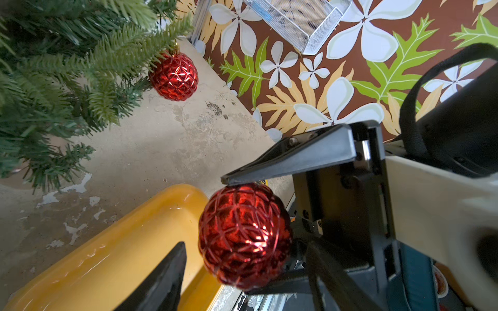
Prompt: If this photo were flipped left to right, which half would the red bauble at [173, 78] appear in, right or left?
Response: right

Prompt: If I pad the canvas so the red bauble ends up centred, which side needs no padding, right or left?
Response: right

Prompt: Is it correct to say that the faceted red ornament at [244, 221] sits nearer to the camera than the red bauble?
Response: yes

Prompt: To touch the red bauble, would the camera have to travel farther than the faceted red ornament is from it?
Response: yes

